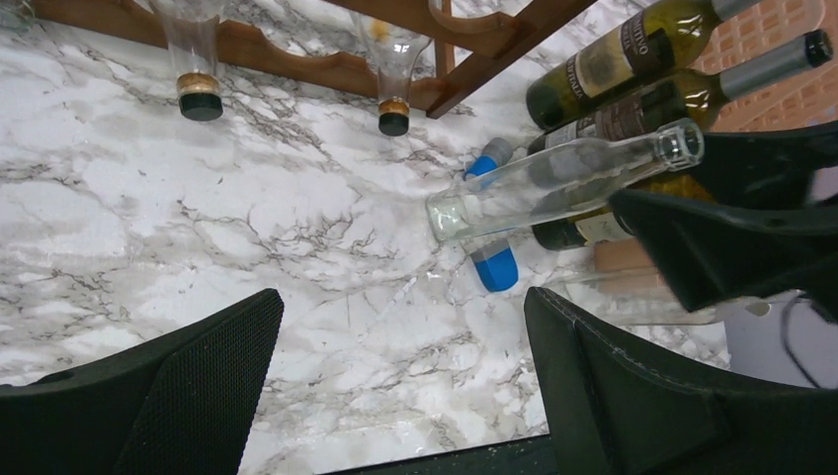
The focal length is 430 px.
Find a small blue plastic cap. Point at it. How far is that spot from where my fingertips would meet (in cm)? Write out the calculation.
Where the fingertips would meet: at (402, 296), depth ≈ 14.9 cm
Small blue plastic cap: at (498, 267), depth ≈ 47.1 cm
Forward = object depth - fingertip depth = 47.1 - 14.9 = 32.2 cm
Right of the fingertips ≈ 9.0 cm
Down from the fingertips ≈ 0.9 cm
Distance = √(forward² + right² + down²) = √(32.2² + 9.0² + 0.9²) = 33.4 cm
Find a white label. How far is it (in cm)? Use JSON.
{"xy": [601, 230], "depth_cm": 46.2}
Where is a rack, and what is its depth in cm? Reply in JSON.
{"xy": [498, 37], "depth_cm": 35.9}
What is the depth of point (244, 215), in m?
0.36
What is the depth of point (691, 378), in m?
0.07
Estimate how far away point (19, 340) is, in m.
0.28
